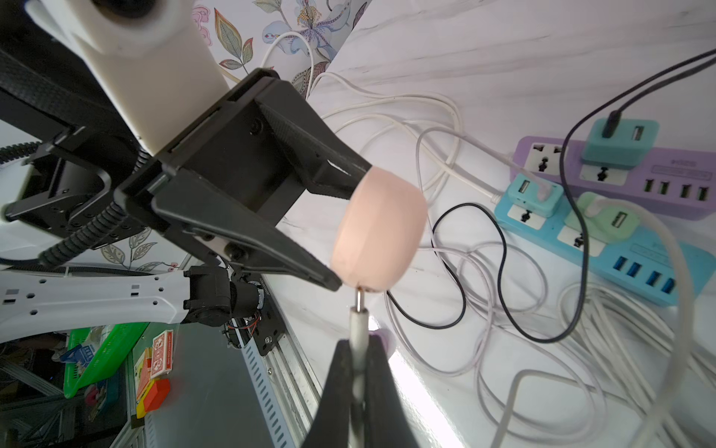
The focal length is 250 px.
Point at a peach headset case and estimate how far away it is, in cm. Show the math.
Position in the image: (377, 232)
Edges: (343, 218), (417, 249)
Span in pixels = sqrt((417 - 343)**2 + (249 - 218)**2) = 80 px
Physical span ~ 2.8 cm
Distance from the camera = focal length * physical span / span in pixels = 250 * 2.8 / 80 = 8.8 cm
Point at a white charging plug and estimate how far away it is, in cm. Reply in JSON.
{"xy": [357, 322], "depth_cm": 8.3}
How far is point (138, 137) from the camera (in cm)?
11.4
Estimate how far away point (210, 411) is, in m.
0.509
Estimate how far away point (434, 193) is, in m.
0.368
